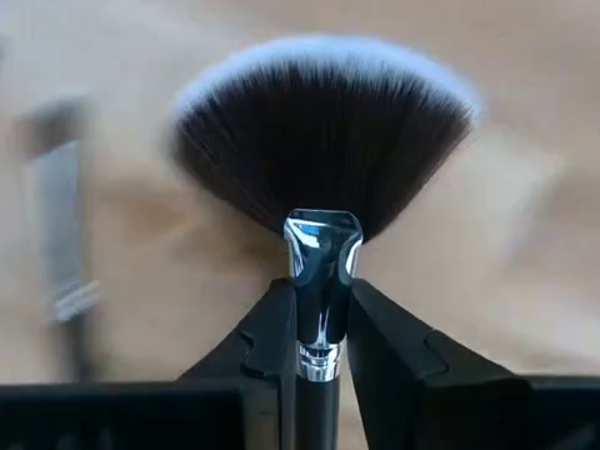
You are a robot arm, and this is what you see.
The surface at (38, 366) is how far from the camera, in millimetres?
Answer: Depth: 114 mm.
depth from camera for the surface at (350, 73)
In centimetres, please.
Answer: It's about 9.9 cm away.
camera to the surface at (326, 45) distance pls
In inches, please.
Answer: About 3.9 in from the camera.
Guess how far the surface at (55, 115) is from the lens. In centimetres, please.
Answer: Somewhere near 9.8 cm.
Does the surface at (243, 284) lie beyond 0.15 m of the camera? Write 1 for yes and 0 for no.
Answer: 0
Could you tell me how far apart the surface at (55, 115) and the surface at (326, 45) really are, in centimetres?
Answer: Around 6.9 cm, point to point.
